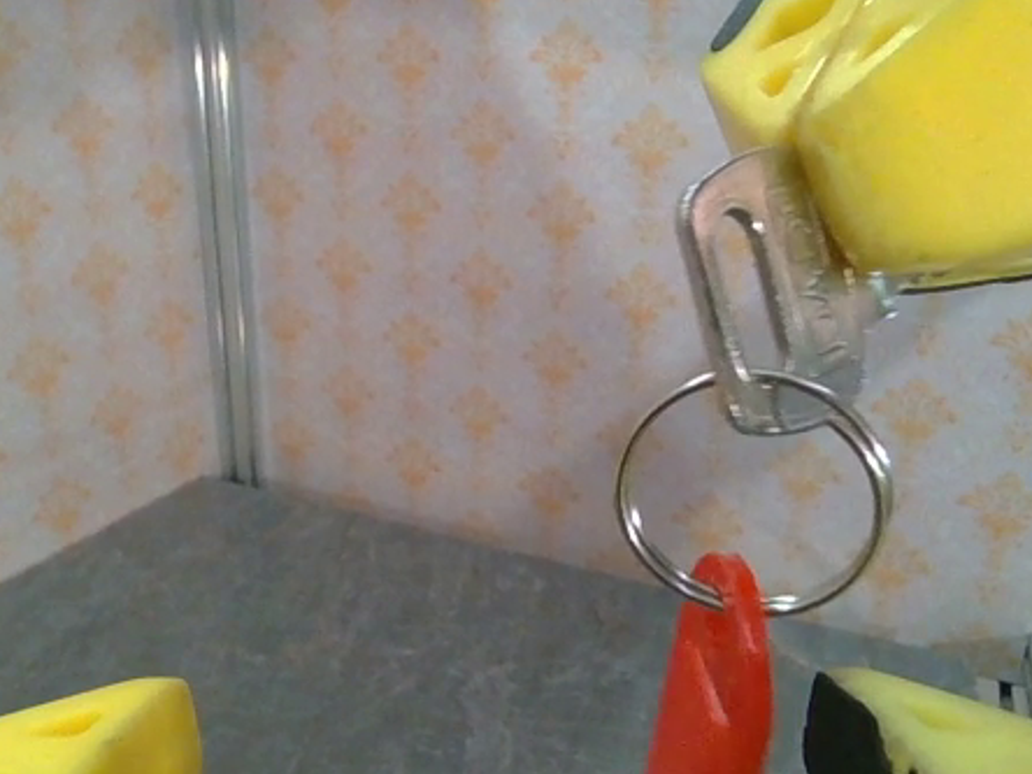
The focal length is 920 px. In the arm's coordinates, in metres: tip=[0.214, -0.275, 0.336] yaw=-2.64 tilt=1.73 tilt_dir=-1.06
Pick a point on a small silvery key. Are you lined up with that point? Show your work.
Small silvery key: pixel (761, 294)
Going straight down, the gripper lands: below the picture
Error right in the picture ≈ 0.021 m
Error up in the picture ≈ 0.000 m
Picture right, in the arm's axes = (cos(yaw), sin(yaw)) = (cos(-2.64), sin(-2.64)) = (-0.877, -0.481)
Picture up, in the arm's axes = (-sin(yaw), cos(yaw)) = (0.481, -0.877)
Move = error right × picture right + error up × picture up = 0.021 × (-0.877, -0.481) + 0.000 × (0.481, -0.877) = (-0.018, -0.010) m
New position = tip + move = (0.214, -0.275) + (-0.018, -0.010) = (0.196, -0.285) m
Length of the move = √((-0.018)² + (-0.010)²) = 0.021 m
Lined up (within 0.02 m)? 0.021 ≥ 0.02, so no
